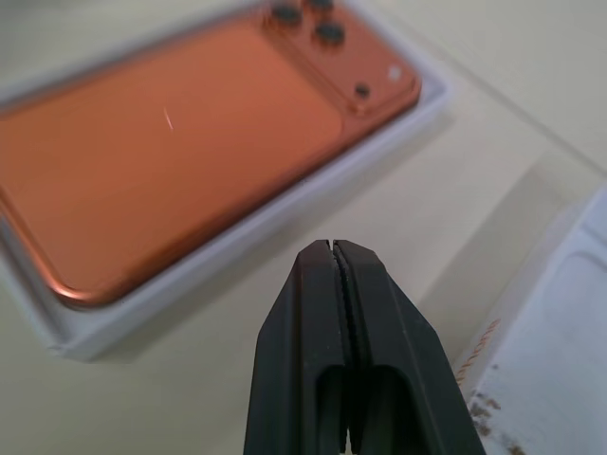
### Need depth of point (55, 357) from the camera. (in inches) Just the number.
4.3

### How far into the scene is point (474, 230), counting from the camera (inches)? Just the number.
6.2

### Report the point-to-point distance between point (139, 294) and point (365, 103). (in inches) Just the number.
4.9

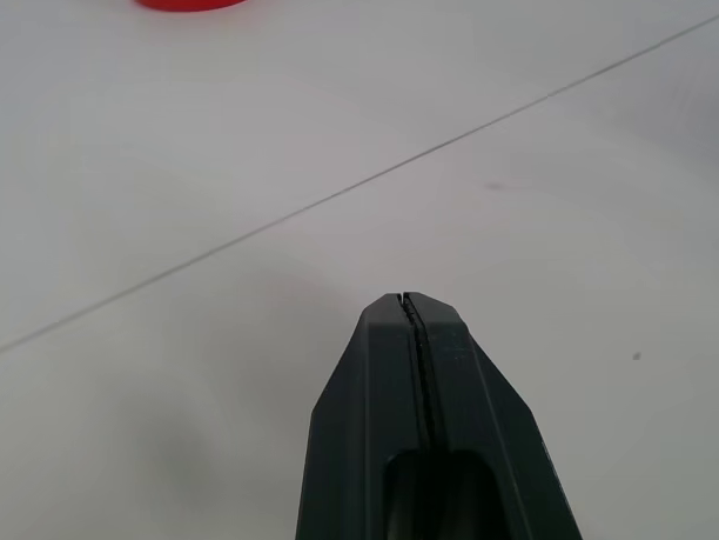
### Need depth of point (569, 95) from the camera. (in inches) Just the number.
10.4

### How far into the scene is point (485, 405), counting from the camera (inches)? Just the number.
2.5

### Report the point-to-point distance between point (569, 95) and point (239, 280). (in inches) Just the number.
8.5

